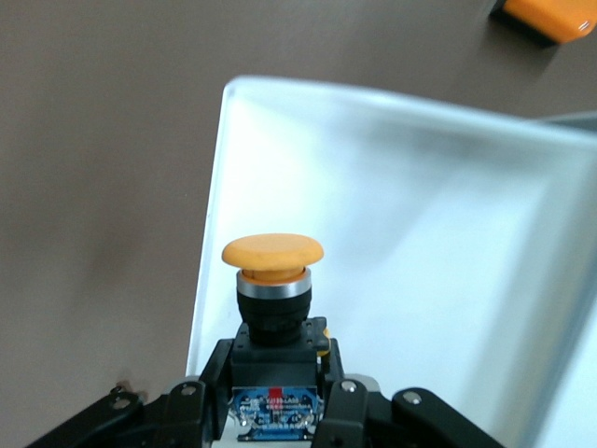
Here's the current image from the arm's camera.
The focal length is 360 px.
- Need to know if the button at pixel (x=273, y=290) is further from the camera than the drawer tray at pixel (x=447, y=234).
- Nope
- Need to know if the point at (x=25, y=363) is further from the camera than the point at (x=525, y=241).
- Yep
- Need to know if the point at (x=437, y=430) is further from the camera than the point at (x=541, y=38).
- Nope
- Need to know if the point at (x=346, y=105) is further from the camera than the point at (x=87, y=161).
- Nope
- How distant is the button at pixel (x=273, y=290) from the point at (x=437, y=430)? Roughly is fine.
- ~7 centimeters
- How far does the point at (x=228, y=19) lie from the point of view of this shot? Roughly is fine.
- ~40 centimeters
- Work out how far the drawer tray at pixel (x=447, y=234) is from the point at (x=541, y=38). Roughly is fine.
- ~31 centimeters
